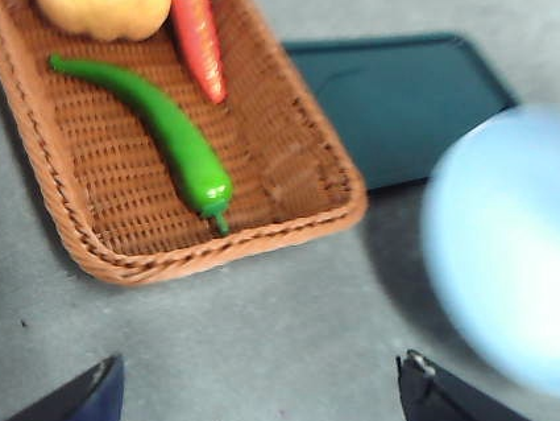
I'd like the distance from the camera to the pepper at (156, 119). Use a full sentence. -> In camera coordinates, the pepper at (156, 119) has a depth of 0.397 metres.
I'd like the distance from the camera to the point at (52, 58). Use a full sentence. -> In camera coordinates, the point at (52, 58) has a depth of 0.413 metres.
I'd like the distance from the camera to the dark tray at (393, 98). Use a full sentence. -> In camera coordinates, the dark tray at (393, 98) has a depth of 0.553 metres.
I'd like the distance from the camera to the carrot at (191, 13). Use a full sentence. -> In camera coordinates, the carrot at (191, 13) has a depth of 0.445 metres.
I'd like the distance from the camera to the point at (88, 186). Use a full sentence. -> In camera coordinates, the point at (88, 186) has a depth of 0.377 metres.
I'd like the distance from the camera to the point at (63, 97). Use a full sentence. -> In camera coordinates, the point at (63, 97) has a depth of 0.408 metres.
